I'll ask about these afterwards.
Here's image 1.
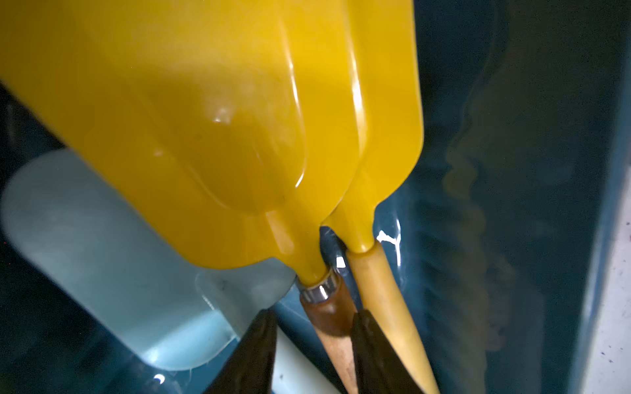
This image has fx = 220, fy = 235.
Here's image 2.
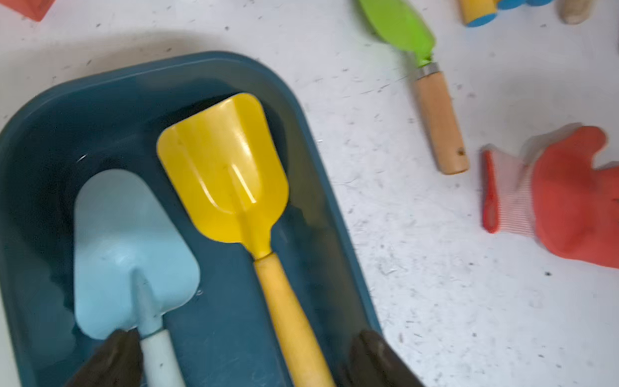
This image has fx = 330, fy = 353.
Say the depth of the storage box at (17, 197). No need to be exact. 6 inches
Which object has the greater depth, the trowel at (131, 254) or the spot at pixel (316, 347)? the spot at pixel (316, 347)
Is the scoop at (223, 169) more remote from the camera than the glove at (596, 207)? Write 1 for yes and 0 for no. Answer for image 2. 0
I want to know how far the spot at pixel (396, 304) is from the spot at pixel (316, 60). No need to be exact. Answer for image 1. 4 inches
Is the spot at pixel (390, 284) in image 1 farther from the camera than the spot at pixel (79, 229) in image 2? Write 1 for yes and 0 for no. 0
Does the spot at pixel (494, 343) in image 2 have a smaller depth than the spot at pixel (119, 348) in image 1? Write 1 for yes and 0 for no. 0
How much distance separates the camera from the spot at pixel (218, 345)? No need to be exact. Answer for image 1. 4 inches
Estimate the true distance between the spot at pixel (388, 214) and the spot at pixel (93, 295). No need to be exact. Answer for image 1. 5 inches
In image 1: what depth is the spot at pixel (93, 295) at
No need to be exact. 3 inches
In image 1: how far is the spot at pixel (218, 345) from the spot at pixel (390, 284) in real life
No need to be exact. 3 inches
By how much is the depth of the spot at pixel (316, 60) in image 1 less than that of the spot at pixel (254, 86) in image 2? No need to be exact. 6 inches
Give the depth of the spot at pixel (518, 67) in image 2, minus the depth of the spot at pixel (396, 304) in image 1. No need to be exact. 11 inches
